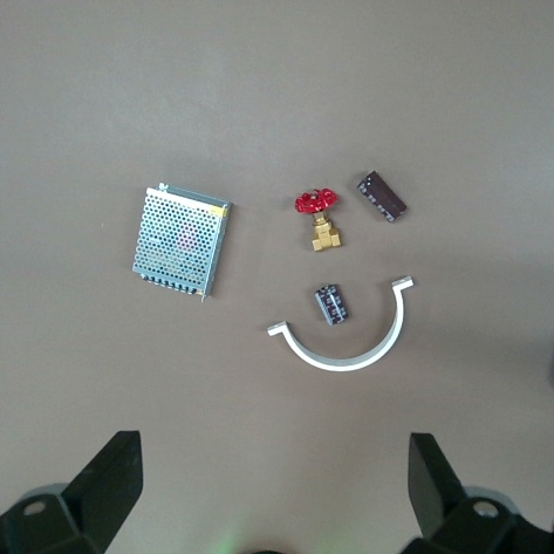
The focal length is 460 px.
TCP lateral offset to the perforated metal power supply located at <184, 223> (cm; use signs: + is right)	-13.9
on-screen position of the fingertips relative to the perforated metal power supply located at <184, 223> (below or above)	below
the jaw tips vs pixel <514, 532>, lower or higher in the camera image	higher
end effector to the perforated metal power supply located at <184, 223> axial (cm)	41.3
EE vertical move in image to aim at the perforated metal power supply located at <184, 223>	up
